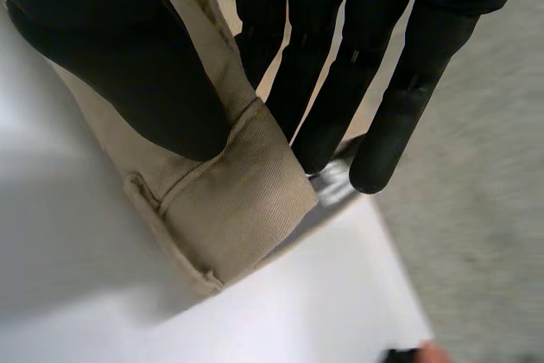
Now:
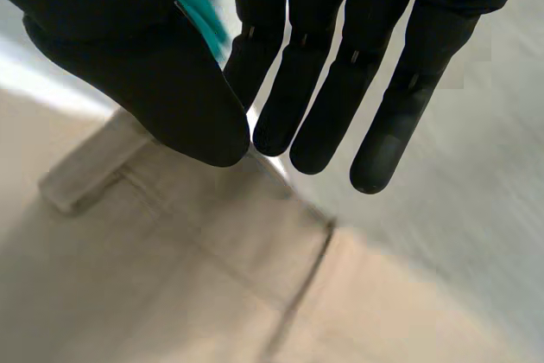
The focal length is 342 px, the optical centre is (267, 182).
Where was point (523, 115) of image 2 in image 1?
out of view
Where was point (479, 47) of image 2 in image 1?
out of view
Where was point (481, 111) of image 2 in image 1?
out of view
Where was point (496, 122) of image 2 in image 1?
out of view
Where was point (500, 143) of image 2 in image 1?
out of view
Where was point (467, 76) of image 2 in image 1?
out of view
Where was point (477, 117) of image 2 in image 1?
out of view
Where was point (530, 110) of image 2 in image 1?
out of view
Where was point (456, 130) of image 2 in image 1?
out of view
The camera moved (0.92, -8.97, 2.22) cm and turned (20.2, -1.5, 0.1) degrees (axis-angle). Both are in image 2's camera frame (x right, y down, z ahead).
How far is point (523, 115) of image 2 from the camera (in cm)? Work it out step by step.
In image 1: out of view, so can't triangulate
Depth: about 55.5 cm
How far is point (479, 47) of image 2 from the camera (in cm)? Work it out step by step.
In image 1: out of view, so can't triangulate
Depth: about 62.0 cm
